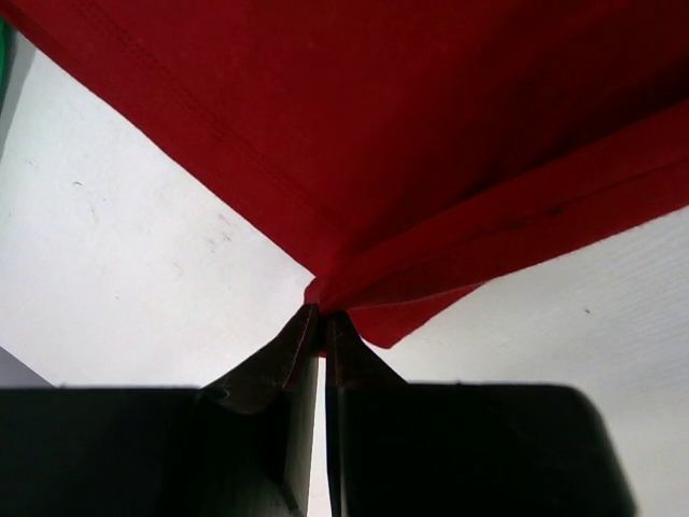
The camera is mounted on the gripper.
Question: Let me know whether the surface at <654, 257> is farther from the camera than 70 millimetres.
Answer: Yes

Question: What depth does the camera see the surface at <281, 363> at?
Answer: 9.1 centimetres from the camera.

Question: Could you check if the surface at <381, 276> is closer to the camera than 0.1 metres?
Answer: No

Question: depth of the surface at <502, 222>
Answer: Depth: 15.3 centimetres.

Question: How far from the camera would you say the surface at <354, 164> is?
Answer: It's 17.2 centimetres away.

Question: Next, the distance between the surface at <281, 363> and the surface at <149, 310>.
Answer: I get 19.5 centimetres.

